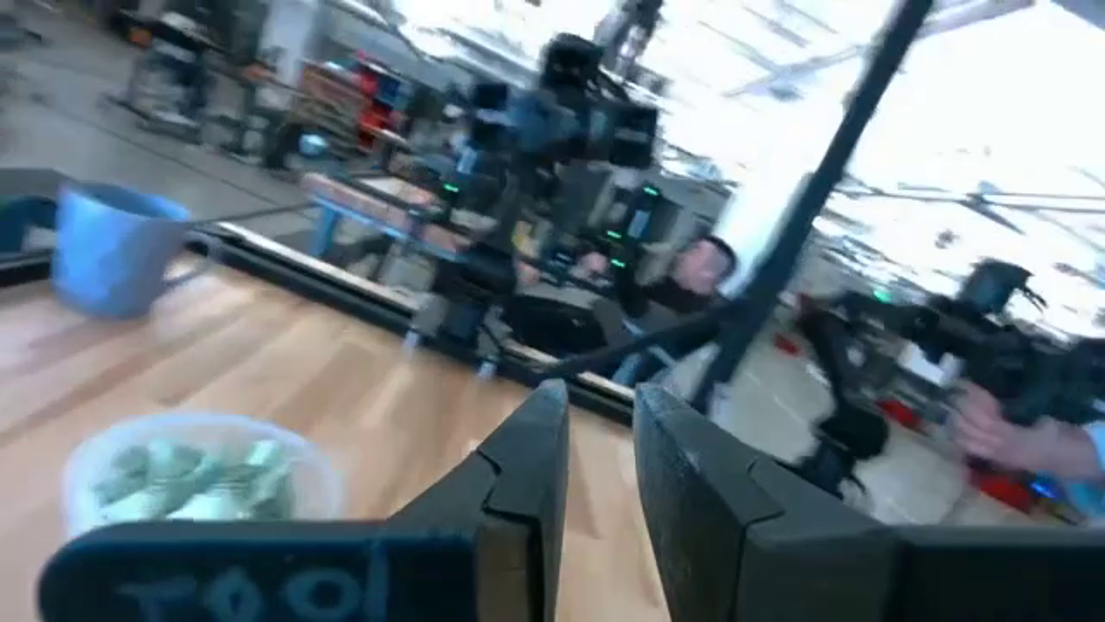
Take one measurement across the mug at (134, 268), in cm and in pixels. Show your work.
Physical span ≈ 12.1 cm
Edge pixels: (130, 319), (142, 193)
Apparent span = √((142 - 130)² + (319 - 193)²) = 127 px
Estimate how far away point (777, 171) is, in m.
4.46
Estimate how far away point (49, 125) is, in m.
3.76
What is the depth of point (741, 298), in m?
0.82
